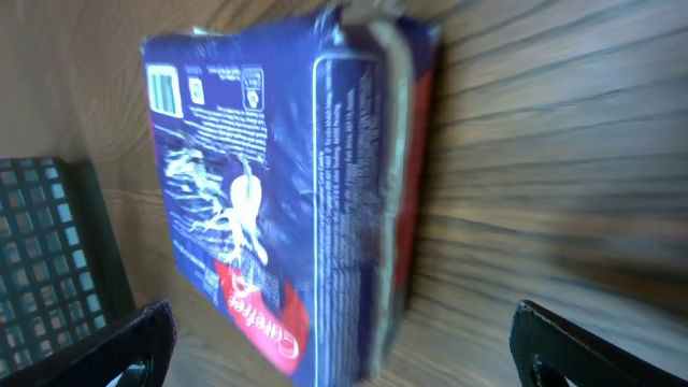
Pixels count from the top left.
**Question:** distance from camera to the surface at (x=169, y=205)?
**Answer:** It's 16.5 centimetres away.

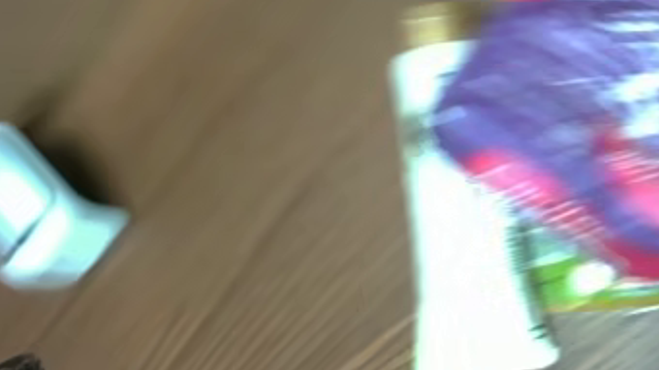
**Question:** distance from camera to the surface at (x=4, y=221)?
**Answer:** It's 53.6 centimetres away.

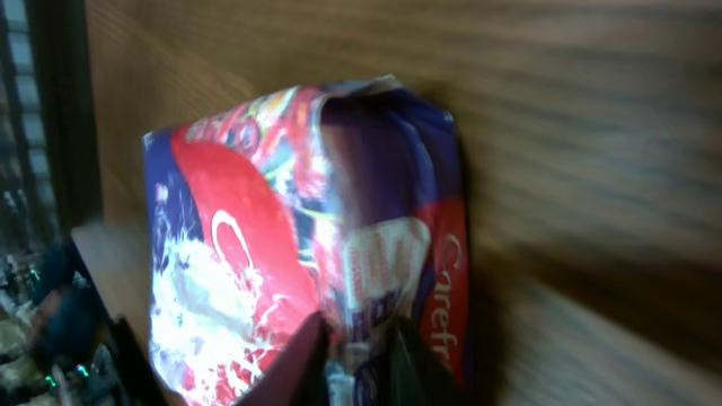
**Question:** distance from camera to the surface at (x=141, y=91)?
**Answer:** It's 28.9 centimetres away.

